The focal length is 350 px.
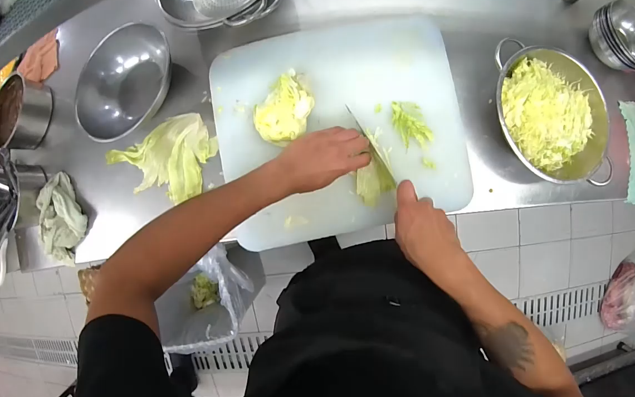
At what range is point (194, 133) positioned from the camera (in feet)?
1.89

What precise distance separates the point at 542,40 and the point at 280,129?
0.56 metres

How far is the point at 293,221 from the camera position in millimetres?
536

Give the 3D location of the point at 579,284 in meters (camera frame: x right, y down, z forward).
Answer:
(1.308, 0.404, 1.332)

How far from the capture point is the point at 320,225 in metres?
0.54

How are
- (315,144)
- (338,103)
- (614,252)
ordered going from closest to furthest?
(315,144) < (338,103) < (614,252)

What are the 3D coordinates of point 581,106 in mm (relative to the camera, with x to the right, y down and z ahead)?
(437, -179, 450)

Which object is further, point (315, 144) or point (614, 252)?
point (614, 252)

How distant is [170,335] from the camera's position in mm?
1032

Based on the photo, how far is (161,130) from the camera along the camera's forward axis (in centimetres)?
56.2

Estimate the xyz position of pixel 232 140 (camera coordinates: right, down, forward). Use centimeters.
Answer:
(-13.9, -9.6, 54.4)

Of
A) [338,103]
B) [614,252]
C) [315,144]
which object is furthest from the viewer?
[614,252]

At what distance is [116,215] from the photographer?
602mm

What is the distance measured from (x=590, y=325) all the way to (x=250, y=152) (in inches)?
73.50

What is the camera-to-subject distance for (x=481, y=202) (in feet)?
1.79

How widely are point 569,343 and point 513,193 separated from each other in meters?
1.43

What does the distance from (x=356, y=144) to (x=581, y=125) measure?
39.0cm

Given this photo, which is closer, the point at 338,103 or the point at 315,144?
the point at 315,144

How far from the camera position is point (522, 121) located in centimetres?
46.5

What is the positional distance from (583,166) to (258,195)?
0.57m

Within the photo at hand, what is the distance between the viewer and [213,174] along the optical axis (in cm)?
57.6

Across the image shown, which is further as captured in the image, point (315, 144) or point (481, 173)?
point (481, 173)

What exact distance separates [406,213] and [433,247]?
0.196 ft
